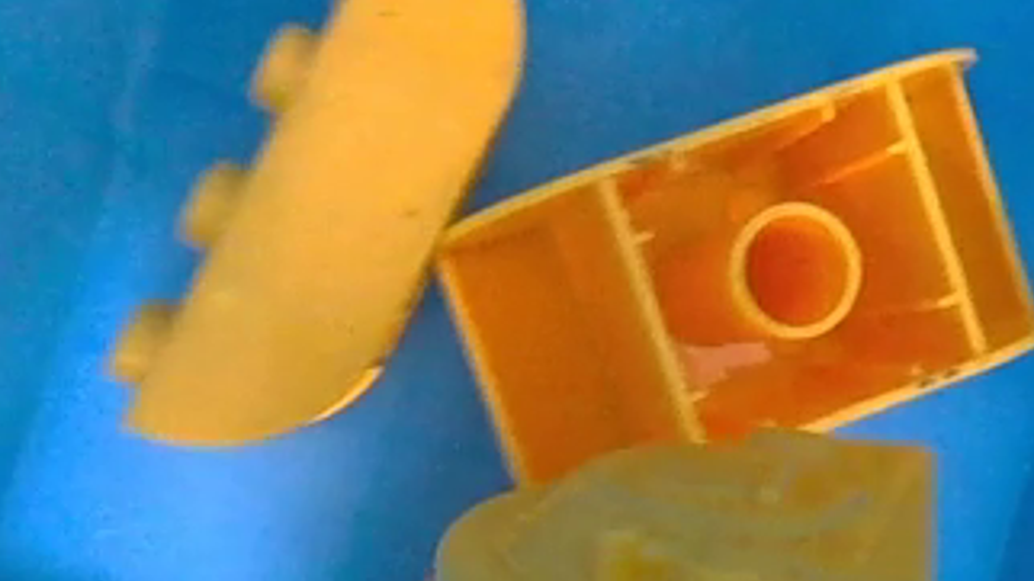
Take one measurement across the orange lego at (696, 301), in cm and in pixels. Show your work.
Actual size ≈ 5.9 cm
Edges: (476, 375), (1000, 200)
Apparent size = √((1000 - 476)² + (375 - 200)²) = 552 px
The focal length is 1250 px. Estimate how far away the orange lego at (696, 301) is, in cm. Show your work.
Distance from the camera = focal length · actual size / apparent size = 1250 · 5.9 / 552 = 13.4 cm
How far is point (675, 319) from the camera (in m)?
0.134
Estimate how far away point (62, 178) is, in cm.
13.5
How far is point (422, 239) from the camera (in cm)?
12.4
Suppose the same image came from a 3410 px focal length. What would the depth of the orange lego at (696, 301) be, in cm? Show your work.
Distance from the camera = focal length · actual size / apparent size = 3410 · 5.9 / 552 = 36.4 cm
